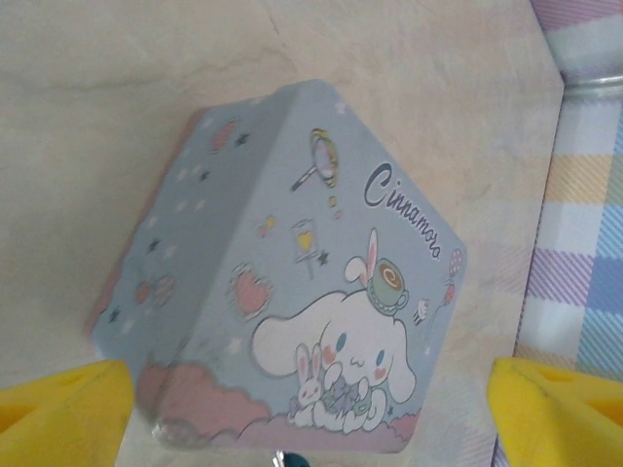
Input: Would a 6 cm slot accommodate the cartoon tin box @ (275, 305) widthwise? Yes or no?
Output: no
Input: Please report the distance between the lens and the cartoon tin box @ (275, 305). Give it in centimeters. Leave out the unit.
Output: 13.1
